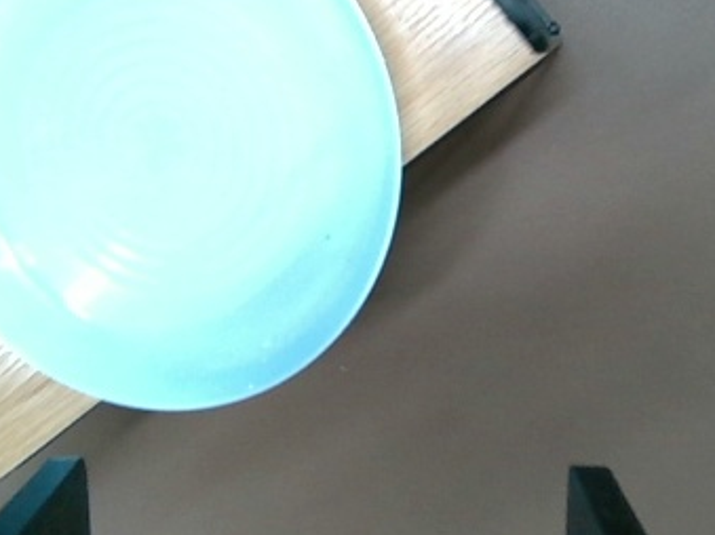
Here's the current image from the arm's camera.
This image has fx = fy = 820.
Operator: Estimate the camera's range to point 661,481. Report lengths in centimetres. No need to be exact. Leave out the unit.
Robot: 45
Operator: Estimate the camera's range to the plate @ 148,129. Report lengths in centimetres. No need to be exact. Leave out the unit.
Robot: 30
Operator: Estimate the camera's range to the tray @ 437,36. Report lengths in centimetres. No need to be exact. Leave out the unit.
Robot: 26
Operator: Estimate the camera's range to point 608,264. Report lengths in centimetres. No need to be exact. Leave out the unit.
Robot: 43
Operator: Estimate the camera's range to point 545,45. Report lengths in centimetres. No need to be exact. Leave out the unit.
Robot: 26
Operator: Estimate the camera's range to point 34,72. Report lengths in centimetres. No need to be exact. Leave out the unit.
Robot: 30
